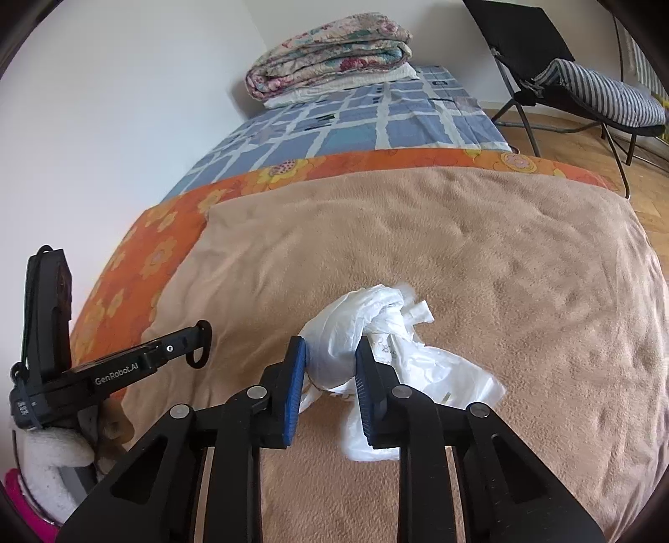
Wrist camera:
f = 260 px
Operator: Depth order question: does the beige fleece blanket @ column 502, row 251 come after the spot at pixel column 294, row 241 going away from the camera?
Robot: No
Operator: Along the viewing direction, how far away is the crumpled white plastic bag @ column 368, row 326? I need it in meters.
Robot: The crumpled white plastic bag @ column 368, row 326 has a depth from the camera of 0.126 m.
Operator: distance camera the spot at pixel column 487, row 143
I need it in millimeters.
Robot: The spot at pixel column 487, row 143 lies at roughly 344 mm from the camera.
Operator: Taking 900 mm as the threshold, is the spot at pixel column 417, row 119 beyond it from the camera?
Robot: No
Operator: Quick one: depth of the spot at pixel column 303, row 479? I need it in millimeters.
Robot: The spot at pixel column 303, row 479 sits 133 mm from the camera.
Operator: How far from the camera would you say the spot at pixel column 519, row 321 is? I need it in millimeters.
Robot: The range from the camera to the spot at pixel column 519, row 321 is 150 mm.
